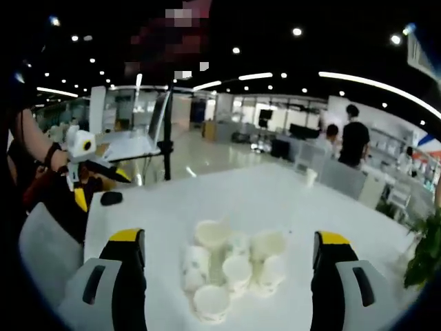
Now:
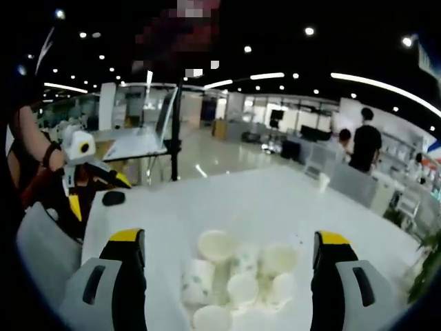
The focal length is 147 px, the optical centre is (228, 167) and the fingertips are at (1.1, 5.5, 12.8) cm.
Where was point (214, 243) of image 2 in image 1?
[209, 231]
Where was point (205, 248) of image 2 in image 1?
[201, 235]
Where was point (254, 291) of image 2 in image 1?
[247, 272]
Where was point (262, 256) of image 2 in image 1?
[254, 243]
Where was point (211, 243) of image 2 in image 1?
[206, 231]
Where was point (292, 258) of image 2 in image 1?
[281, 243]
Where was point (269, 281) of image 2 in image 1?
[260, 264]
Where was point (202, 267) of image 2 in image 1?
[199, 253]
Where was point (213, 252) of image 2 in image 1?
[208, 239]
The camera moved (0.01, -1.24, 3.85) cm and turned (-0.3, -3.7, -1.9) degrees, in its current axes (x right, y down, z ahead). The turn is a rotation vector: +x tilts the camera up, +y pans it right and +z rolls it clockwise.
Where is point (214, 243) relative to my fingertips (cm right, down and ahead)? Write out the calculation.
Match in image 1: (209, 231)
Lens distortion: too large to triangulate
Depth ~ 25.9 cm
Right of the camera ~ -2.6 cm
Down from the camera ~ 14.9 cm
Offset = (right, down, depth) - fingertips = (-2.6, 14.9, 25.9) - (1.1, 5.5, 12.8) = (-3.7, 9.4, 13.1) cm
Between the fingers? no
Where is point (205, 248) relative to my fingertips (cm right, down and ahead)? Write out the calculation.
Match in image 1: (201, 235)
Lens distortion: too large to triangulate
Depth ~ 24.4 cm
Right of the camera ~ -4.3 cm
Down from the camera ~ 15.2 cm
Offset = (right, down, depth) - fingertips = (-4.3, 15.2, 24.4) - (1.1, 5.5, 12.8) = (-5.4, 9.7, 11.6) cm
Between the fingers? no
